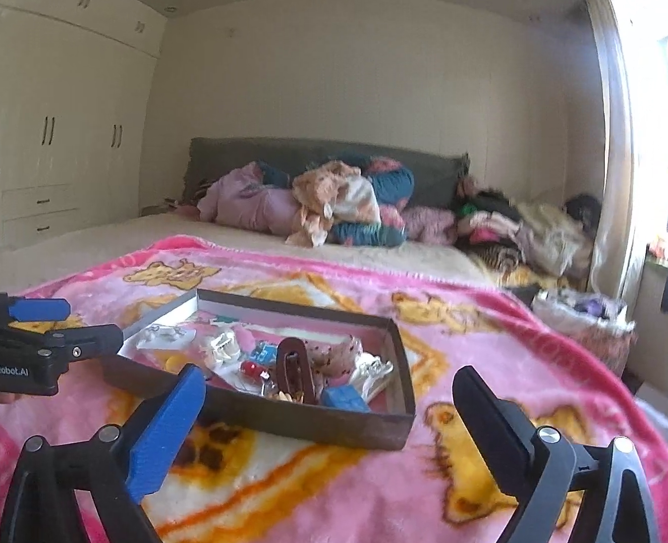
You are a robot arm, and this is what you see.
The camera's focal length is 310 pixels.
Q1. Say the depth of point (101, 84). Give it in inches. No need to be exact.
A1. The camera is 68 in from point (101, 84).

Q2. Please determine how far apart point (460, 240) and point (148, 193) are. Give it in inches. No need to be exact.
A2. Roughly 108 in.

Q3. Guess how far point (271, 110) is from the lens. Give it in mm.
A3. The depth is 2267 mm.

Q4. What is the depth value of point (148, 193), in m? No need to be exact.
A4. It's about 2.56 m away.

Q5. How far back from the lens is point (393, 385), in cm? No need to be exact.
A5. The depth is 31 cm.

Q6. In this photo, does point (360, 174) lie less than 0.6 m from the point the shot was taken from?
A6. No.

